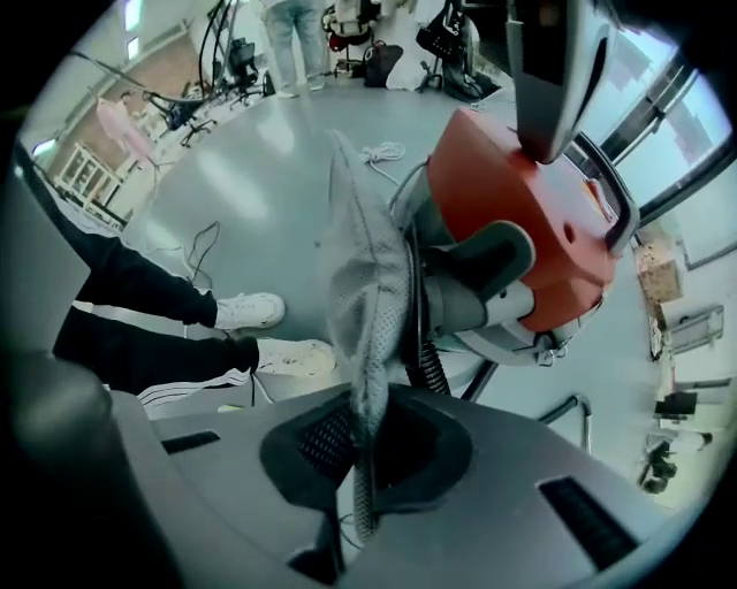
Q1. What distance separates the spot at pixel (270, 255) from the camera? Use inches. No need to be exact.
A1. 21 inches.

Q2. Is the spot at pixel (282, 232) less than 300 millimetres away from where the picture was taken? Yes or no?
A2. No.

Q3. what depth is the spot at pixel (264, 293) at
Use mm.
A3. 466 millimetres.

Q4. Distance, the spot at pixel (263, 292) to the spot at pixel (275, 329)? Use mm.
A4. 126 millimetres.

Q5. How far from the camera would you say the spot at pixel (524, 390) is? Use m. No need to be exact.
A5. 0.43 metres.

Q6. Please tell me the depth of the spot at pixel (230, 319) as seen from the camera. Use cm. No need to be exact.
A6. 39 centimetres.

